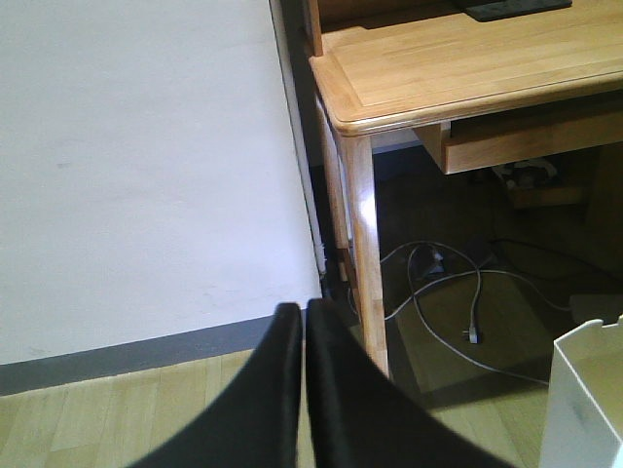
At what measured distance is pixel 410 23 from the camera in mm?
948

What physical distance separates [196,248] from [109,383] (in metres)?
0.484

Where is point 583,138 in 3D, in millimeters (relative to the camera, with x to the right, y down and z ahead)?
(396, -104, 684)

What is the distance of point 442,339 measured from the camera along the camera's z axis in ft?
4.109

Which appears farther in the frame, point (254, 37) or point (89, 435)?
point (89, 435)

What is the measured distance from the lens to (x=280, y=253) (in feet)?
3.697

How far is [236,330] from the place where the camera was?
1.253 metres

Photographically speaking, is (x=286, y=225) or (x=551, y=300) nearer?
(x=286, y=225)

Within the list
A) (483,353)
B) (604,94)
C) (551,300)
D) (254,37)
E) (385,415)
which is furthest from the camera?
(551,300)

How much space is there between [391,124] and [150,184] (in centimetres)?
55.6

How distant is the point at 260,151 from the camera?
0.970 meters

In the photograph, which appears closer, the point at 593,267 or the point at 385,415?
the point at 385,415

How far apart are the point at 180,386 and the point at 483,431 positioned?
722 millimetres

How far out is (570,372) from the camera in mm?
597

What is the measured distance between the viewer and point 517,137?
26.49 inches

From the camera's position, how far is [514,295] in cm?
133.5

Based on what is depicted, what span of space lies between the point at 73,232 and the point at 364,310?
632 millimetres

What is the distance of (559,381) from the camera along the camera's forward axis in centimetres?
63.5

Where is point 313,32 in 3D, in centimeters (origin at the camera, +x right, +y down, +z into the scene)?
(2.2, -32.0, 85.8)

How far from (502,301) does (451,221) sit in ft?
1.241

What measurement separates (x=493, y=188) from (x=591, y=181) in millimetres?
324

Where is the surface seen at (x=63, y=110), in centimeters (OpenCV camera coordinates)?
(-43.1, -18.5, 87.9)

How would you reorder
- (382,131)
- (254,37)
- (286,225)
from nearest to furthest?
(382,131) → (254,37) → (286,225)
